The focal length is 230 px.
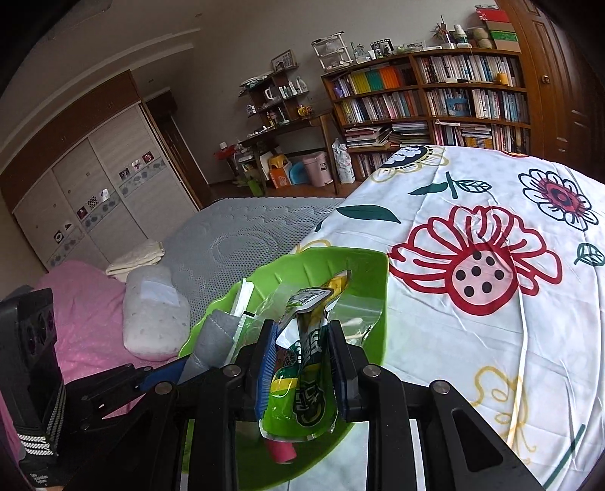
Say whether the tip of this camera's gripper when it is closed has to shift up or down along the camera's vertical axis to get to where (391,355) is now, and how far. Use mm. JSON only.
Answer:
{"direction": "down", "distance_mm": 34}

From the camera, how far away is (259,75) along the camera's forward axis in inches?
76.91

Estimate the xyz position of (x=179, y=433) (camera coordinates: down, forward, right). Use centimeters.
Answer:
(5.6, 5.4, -4.2)

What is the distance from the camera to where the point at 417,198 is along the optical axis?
0.955 feet

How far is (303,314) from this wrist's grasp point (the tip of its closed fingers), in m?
0.010

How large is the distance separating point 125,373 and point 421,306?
252mm

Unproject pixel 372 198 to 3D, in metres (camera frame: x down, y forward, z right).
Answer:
(-0.103, 0.334, 0.103)

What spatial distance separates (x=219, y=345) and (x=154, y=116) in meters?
5.092

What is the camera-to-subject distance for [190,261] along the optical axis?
3.994ft

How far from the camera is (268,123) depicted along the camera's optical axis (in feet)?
7.661

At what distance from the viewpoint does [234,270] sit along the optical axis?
95.3 centimetres

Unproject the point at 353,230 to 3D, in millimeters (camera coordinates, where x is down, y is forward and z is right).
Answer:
(-47, 296, 64)

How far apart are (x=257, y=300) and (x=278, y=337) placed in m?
0.114

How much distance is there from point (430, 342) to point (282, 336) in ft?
0.389

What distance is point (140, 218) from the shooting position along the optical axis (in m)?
2.443

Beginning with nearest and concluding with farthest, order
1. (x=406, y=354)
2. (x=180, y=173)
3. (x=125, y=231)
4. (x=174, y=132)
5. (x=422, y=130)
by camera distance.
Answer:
(x=406, y=354)
(x=422, y=130)
(x=125, y=231)
(x=180, y=173)
(x=174, y=132)

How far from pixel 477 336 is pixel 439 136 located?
1760mm

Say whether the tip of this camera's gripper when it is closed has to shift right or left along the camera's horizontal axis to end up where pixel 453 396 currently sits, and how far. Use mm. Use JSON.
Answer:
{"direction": "right", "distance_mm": 50}

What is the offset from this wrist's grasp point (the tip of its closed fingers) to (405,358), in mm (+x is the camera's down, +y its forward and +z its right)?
(35, 29, 77)

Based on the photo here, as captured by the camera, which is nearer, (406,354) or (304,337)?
(304,337)

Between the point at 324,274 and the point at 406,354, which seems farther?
the point at 324,274

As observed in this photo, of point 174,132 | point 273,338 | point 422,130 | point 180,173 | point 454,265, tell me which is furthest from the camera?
point 174,132

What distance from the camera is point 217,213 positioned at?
1696mm

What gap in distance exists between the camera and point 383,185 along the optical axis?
1.149 ft

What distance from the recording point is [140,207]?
2410mm

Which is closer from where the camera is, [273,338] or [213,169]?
[273,338]

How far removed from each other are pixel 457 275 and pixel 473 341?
70mm
